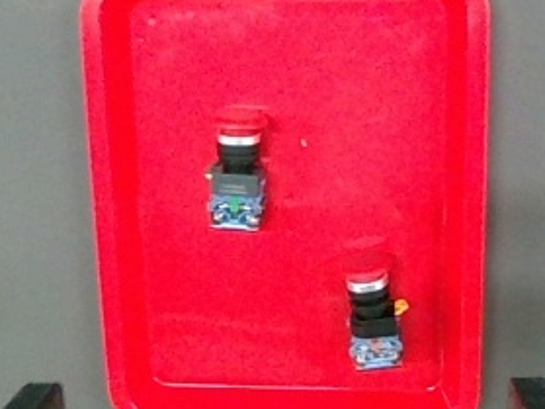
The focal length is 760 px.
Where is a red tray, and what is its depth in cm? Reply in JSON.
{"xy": [360, 55], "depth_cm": 51.2}
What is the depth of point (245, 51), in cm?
51.7
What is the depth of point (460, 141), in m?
0.51
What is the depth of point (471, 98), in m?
0.49
